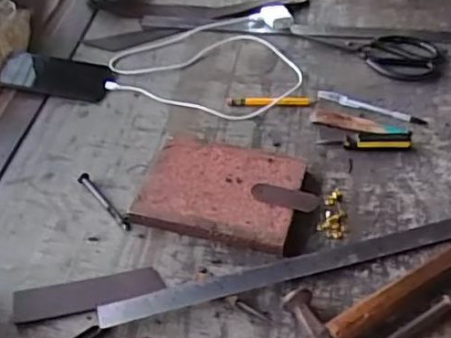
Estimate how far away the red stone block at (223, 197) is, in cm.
71.0
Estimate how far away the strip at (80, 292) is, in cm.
62.0
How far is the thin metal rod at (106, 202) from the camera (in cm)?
70.9
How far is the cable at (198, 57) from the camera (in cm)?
90.7
